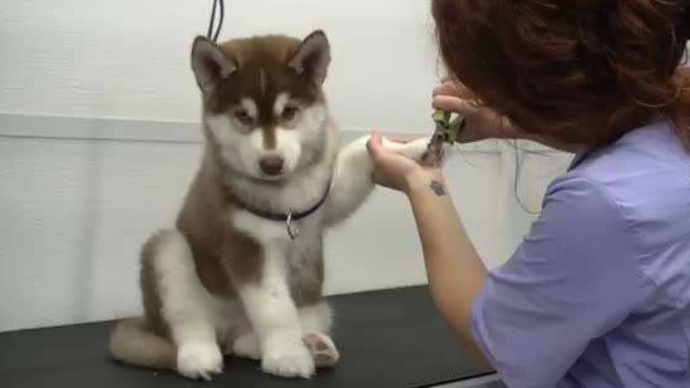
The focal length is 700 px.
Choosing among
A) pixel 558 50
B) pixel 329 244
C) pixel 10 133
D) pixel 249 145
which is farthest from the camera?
pixel 329 244

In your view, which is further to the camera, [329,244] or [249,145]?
[329,244]

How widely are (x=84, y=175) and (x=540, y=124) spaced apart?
95 centimetres

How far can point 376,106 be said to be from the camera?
1611 mm

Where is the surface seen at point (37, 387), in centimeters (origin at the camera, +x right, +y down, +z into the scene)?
(-42, 27, 98)

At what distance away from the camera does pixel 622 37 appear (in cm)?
61

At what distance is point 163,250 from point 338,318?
0.44 meters

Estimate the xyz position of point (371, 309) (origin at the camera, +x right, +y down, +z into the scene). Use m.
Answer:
(0.06, 0.24, 1.44)

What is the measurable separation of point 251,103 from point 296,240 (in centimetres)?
20

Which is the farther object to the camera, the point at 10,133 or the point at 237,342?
the point at 10,133

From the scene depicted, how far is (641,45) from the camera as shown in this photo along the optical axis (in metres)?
0.61

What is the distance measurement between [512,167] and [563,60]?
122 cm

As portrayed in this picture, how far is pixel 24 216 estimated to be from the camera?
131 cm

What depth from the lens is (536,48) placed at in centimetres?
62

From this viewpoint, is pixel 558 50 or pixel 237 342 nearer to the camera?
pixel 558 50

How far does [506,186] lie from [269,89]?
3.44 feet

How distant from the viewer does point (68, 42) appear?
1.31m

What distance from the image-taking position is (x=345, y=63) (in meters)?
1.56

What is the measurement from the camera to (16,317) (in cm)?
132

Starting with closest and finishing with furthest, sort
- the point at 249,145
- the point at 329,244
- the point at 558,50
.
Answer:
the point at 558,50, the point at 249,145, the point at 329,244

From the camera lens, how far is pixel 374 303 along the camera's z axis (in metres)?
1.50

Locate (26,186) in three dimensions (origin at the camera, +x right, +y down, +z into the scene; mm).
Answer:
(-582, -14, 1303)

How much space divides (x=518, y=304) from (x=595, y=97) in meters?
0.21
